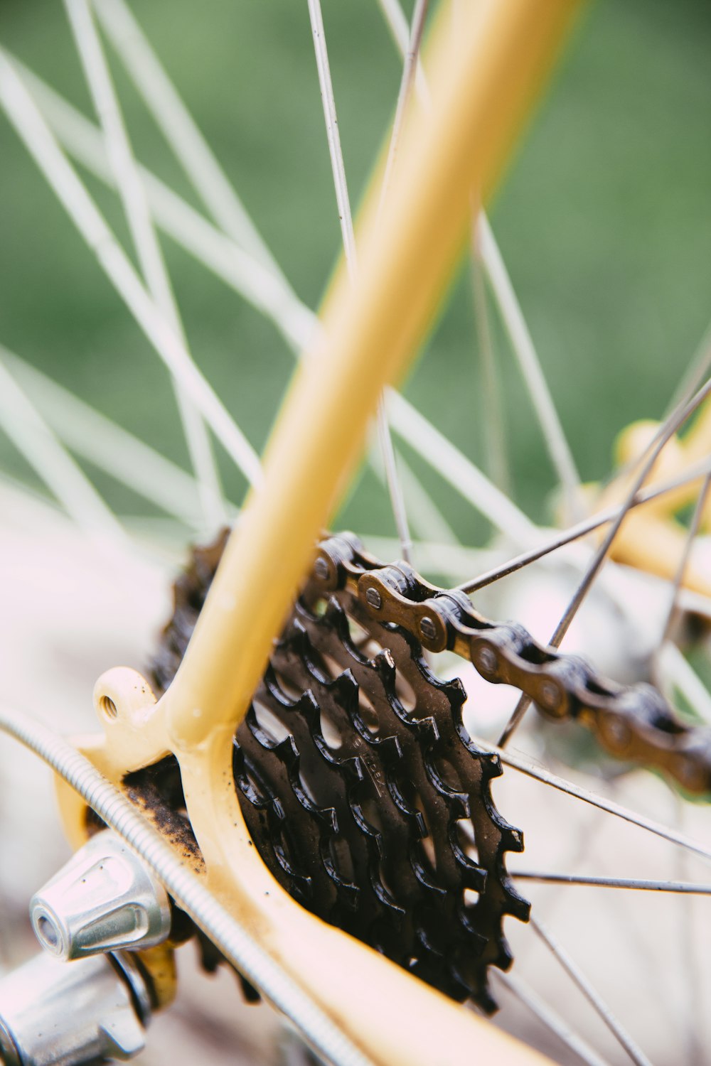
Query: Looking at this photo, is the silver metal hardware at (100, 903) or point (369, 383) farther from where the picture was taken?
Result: the silver metal hardware at (100, 903)
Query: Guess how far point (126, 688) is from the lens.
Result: 11.4 inches
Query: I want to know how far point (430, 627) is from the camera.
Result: 10.5 inches
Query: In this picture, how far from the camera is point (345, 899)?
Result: 11.3 inches
